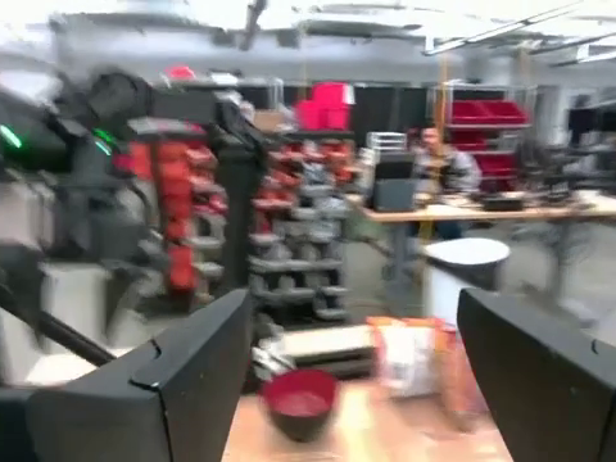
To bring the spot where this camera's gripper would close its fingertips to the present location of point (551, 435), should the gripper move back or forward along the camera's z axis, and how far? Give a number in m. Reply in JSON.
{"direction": "back", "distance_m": 0.039}

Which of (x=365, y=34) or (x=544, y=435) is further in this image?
(x=365, y=34)

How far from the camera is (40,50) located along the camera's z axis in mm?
4361

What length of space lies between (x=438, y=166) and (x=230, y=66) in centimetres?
298.6

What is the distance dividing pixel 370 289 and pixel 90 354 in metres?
2.705

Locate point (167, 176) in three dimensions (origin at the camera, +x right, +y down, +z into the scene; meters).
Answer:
(-0.839, -0.326, 2.487)

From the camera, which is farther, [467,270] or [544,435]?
[467,270]

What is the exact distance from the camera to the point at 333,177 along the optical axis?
2.272 meters

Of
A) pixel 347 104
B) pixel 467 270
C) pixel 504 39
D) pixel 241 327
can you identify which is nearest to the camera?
pixel 241 327

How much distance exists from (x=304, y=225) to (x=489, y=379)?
7.334 ft

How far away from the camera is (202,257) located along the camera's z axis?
7.469ft

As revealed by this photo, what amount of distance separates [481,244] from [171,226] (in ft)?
6.170

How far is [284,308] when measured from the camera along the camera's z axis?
2387 millimetres

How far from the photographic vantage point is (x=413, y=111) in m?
4.948

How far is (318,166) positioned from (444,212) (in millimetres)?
762

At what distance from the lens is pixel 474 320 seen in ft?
0.313

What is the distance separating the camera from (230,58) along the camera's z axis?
4649 millimetres

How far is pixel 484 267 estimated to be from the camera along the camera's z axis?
2101 mm

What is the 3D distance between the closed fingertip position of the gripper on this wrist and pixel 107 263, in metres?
0.370

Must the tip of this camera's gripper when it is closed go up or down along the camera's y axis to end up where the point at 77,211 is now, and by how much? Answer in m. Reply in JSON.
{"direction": "up", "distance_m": 0.038}

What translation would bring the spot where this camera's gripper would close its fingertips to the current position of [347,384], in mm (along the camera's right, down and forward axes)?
(55, 243, 594)

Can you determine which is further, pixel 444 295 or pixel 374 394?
pixel 444 295

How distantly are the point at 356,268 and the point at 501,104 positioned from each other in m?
2.768

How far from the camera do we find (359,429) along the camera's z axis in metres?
0.599

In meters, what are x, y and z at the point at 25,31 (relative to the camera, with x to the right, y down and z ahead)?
(-2.934, -2.069, 4.301)

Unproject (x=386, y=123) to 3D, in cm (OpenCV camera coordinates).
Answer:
(94.8, -128.3, 495.4)

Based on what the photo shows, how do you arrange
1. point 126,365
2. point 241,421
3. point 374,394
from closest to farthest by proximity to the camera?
1. point 126,365
2. point 241,421
3. point 374,394
